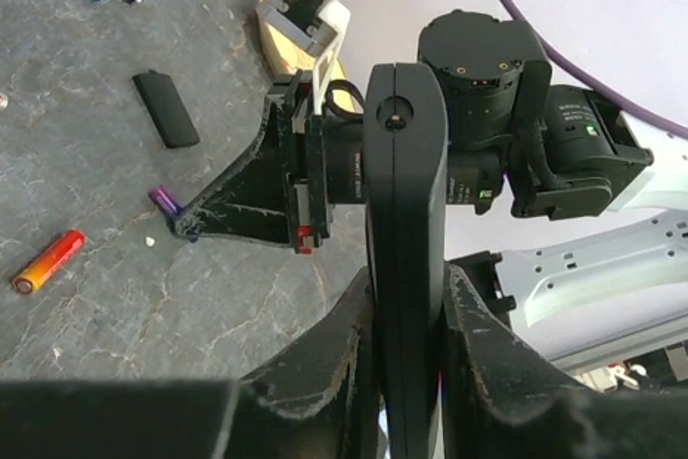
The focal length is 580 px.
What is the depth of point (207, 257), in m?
0.403
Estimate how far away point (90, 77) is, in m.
0.364
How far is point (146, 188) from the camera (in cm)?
37.3
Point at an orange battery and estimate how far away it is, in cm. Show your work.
Location: (31, 279)
Opposite edges: (18, 291), (80, 232)
Apparent size = √((80 - 18)² + (291 - 232)²) = 86 px
Actual size ≈ 4.1 cm
Distance from the camera = focal length · actual size / apparent size = 580 · 4.1 / 86 = 27.7 cm
